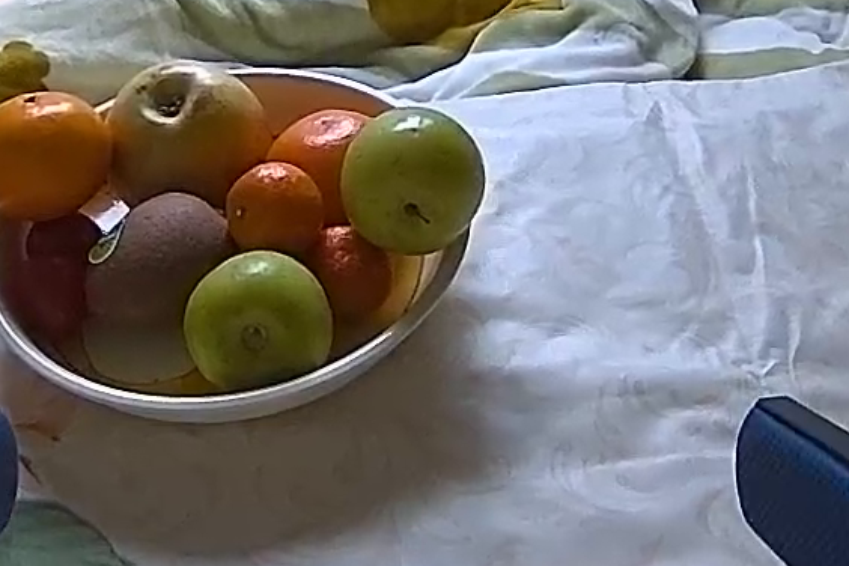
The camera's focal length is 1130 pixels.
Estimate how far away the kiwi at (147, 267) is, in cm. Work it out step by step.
Actual size ≈ 5.9 cm
Endpoints: (105, 323), (200, 199)
Apparent size = sqrt((200 - 105)^2 + (323 - 199)^2) = 156 px
Distance = focal length * actual size / apparent size = 1130 * 5.9 / 156 = 42.7 cm
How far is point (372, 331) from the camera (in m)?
0.413
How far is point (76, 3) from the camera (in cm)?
89.4
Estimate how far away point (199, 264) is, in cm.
40.9
